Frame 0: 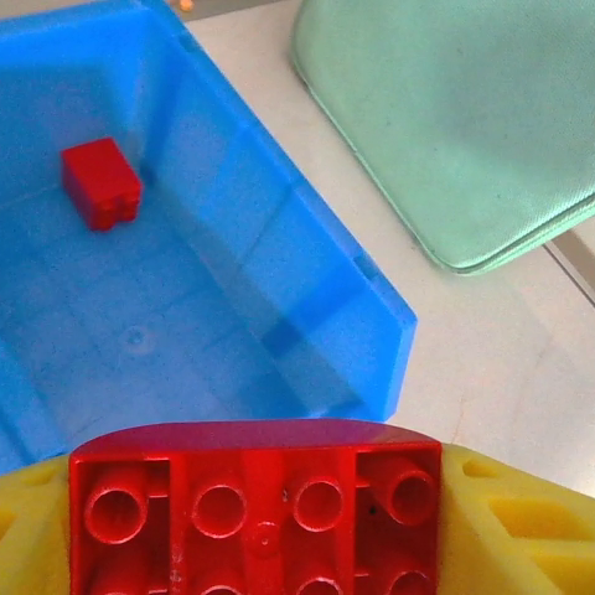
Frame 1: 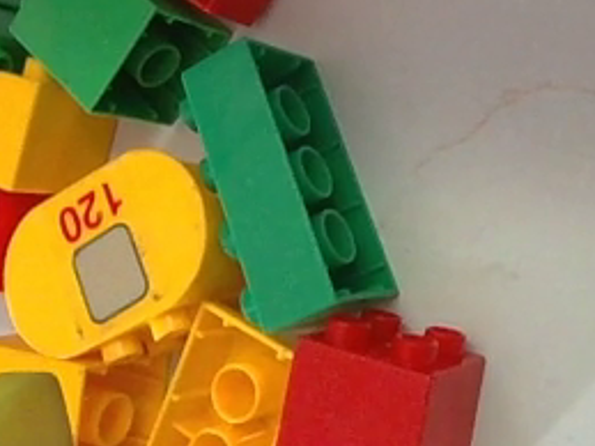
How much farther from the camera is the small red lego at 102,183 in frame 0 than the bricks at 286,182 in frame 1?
3 inches.
